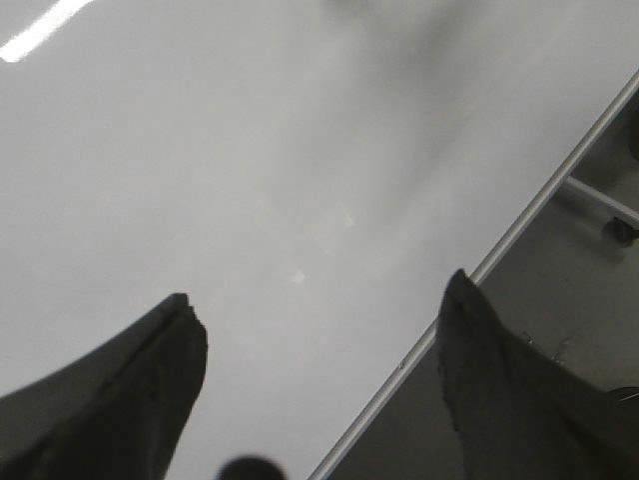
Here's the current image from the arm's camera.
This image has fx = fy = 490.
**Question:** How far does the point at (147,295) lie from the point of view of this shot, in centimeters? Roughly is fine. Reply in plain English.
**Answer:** The camera is separated from the point at (147,295) by 31 centimeters.

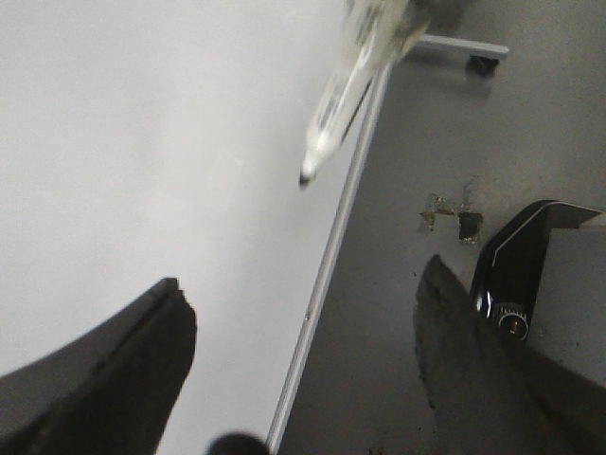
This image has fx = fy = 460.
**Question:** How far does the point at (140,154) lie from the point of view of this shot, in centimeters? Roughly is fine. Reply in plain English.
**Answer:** The camera is separated from the point at (140,154) by 30 centimeters.

